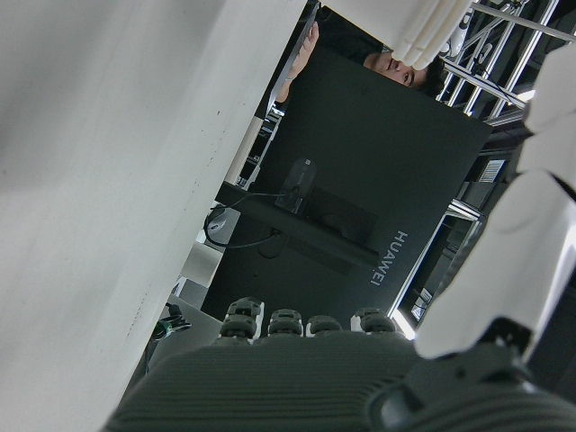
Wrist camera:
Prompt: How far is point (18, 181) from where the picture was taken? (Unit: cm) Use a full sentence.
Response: Point (18, 181) appears at a camera distance of 14.3 centimeters.

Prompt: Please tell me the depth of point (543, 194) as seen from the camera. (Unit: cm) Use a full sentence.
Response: The range from the camera to point (543, 194) is 7.8 centimeters.

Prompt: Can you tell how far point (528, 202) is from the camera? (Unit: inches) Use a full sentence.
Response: Seen from the camera, point (528, 202) lies at a depth of 3.1 inches.

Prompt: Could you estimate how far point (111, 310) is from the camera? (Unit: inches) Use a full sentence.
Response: The depth of point (111, 310) is 12.5 inches.

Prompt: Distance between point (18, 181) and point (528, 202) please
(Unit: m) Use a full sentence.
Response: The straight-line distance between point (18, 181) and point (528, 202) is 0.153 meters.

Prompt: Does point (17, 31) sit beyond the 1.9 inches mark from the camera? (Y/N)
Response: Y.

